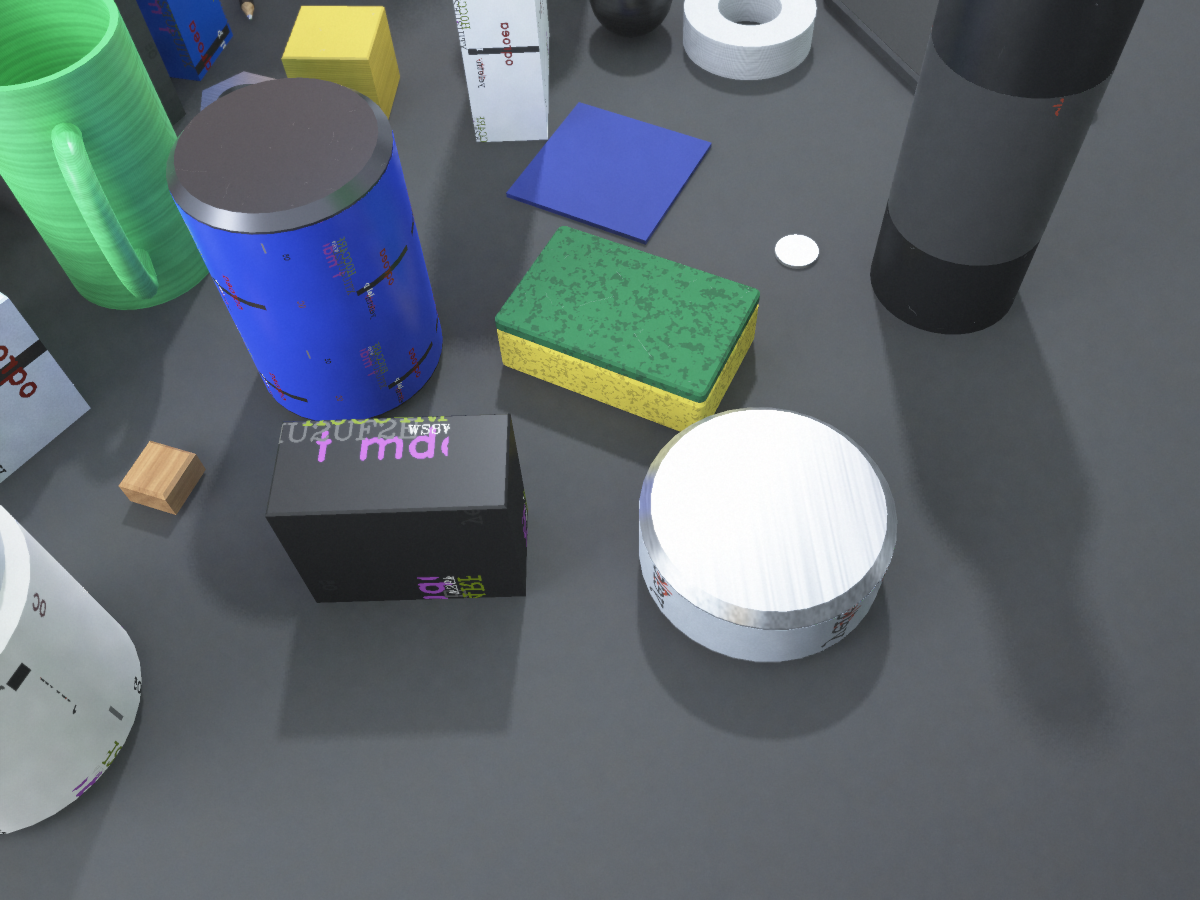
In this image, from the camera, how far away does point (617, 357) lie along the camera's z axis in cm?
38.8

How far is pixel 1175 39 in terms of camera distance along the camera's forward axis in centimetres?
52.7

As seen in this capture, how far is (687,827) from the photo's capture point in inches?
12.65

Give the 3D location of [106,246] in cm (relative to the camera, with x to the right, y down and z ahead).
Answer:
(-17.7, -7.3, 37.6)

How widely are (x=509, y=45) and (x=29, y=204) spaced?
206 millimetres

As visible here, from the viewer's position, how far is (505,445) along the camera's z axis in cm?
32.8

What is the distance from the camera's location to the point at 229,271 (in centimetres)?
34.2

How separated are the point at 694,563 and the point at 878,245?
176 mm

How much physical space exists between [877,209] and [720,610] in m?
0.229

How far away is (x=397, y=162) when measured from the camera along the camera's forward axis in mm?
349

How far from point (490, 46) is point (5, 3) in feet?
0.614

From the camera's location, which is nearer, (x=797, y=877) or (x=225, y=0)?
(x=797, y=877)

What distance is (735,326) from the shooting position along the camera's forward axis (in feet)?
1.293

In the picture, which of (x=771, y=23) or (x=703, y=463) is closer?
(x=703, y=463)

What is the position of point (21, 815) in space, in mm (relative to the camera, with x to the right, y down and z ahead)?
(-175, 110, 315)

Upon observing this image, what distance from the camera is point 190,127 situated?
0.345 meters

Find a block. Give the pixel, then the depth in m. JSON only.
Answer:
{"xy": [162, 477], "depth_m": 0.384}

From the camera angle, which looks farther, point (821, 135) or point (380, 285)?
point (821, 135)
